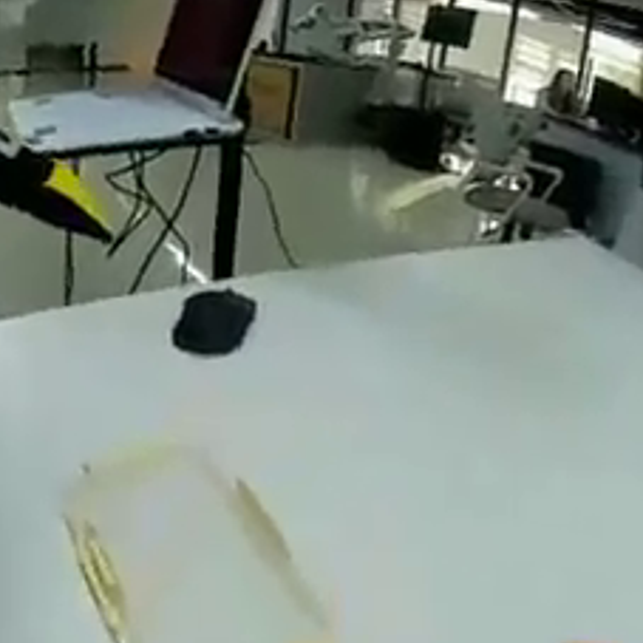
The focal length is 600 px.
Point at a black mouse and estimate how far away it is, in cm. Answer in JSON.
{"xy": [216, 321], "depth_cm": 52.3}
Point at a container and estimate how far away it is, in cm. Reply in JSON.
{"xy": [196, 587], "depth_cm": 31.6}
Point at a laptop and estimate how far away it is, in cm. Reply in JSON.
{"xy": [140, 106], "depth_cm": 75.8}
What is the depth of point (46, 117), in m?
0.716
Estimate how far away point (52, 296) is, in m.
2.072
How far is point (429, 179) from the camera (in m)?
4.152
